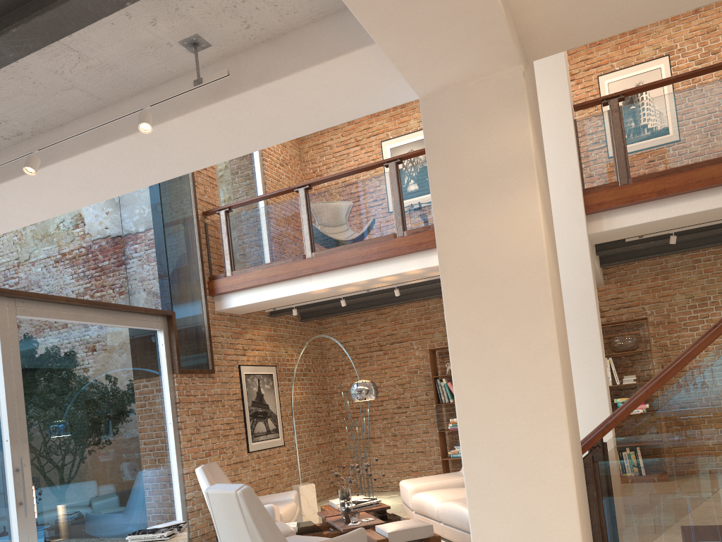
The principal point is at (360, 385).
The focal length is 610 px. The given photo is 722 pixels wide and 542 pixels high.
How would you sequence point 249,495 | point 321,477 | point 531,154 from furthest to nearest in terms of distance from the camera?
point 321,477 → point 249,495 → point 531,154

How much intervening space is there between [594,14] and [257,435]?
675cm

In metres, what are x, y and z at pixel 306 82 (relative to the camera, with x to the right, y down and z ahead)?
(-0.24, -1.31, 2.67)

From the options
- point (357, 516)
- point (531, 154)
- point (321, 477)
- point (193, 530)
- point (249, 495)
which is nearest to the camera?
point (531, 154)

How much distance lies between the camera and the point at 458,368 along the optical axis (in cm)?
262

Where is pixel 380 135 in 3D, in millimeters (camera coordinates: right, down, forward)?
(316, -4069, 10021)

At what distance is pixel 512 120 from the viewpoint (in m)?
2.52

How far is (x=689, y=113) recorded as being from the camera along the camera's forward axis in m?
5.65

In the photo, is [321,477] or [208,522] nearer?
[208,522]

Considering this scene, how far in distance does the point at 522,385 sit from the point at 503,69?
1293 millimetres

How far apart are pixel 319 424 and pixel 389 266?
12.6ft

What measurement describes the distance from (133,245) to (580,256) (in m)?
5.05

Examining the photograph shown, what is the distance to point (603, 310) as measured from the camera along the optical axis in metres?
8.68

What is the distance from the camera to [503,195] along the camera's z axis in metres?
2.54

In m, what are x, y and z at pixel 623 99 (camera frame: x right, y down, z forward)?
(2.51, -2.74, 5.87)

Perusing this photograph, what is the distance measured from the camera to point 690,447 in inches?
107

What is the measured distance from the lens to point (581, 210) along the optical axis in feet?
19.4

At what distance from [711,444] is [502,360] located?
1.01 m

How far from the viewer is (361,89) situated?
9.13 feet

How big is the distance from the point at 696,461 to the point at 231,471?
6.03 meters

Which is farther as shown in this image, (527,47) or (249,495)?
(249,495)

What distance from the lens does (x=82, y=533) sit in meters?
5.80
